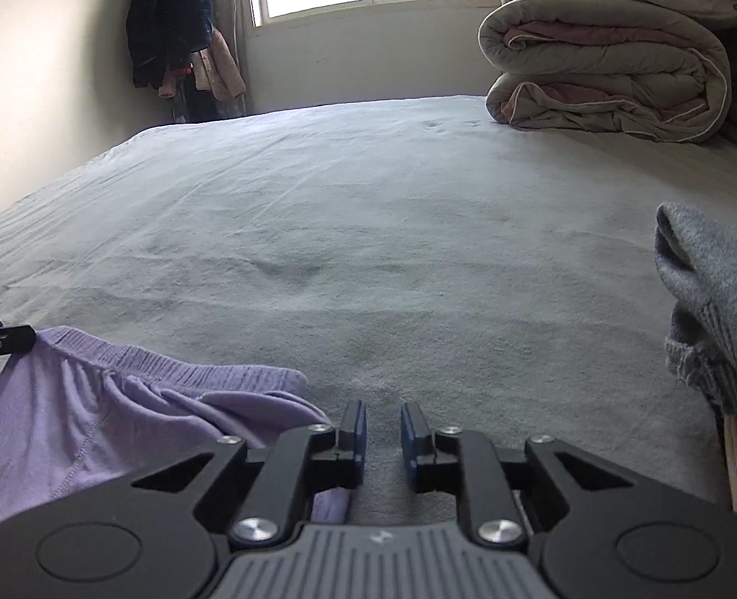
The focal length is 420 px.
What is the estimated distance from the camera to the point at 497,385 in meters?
0.180

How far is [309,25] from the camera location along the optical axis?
6.681 ft

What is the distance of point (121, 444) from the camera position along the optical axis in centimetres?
15.4

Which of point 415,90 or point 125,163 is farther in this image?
point 415,90

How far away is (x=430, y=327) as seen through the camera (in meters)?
0.222

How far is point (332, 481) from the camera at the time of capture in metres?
0.094

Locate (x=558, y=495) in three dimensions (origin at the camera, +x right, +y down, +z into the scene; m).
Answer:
(0.033, 0.034, 0.062)

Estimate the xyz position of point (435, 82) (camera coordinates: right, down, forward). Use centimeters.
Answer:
(35.9, -118.8, 203.3)

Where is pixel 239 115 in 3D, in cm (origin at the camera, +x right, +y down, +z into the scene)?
(-79.7, -113.6, 231.2)

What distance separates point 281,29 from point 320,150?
6.684ft

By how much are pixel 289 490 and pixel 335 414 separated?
0.111 m

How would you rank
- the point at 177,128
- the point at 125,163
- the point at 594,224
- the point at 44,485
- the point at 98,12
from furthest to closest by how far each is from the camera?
the point at 98,12 > the point at 177,128 > the point at 125,163 > the point at 594,224 > the point at 44,485

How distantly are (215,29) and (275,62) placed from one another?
1.446 feet

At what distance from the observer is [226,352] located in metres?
0.227

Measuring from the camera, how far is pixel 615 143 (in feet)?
1.767

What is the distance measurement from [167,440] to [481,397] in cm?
13.6

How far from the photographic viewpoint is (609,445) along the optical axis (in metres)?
0.141

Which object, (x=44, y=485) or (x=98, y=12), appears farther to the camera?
(x=98, y=12)

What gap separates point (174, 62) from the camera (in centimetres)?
192.0

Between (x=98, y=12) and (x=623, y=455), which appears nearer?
(x=623, y=455)

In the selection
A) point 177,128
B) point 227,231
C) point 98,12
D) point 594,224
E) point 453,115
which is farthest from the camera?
point 98,12

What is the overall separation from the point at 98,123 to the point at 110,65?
1.236 ft

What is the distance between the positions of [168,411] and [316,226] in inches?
9.27
